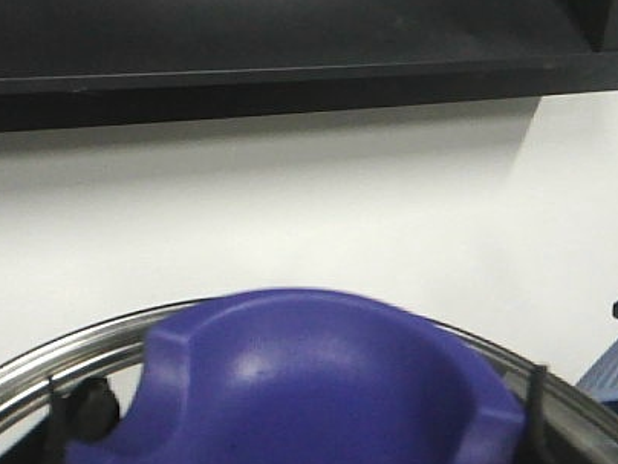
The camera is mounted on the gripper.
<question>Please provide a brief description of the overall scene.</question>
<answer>A smooth, rounded purple-blue object dominates the foreground, with curved, shiny metallic bands around it and a small black rounded part to its left. Behind it is a plain white surface, and a black shelf-like panel crosses the top of the view. Part of a bluish object is also visible at the lower right edge.</answer>
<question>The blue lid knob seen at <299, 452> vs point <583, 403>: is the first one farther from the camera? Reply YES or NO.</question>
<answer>NO</answer>
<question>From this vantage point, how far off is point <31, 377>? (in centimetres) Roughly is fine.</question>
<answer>17 centimeters</answer>
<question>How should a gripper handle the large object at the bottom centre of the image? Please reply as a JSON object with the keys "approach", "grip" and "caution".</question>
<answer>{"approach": "Move in slowly and align with the rounded body", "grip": "Hold opposite sides with gentle, even pressure", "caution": "The smooth surface may slip, and nearby parts should not be struck"}</answer>
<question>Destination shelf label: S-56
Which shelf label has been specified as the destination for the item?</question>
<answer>The specified destination shelf label is S-56.</answer>
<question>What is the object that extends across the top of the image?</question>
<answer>A black, shelf-like panel</answer>
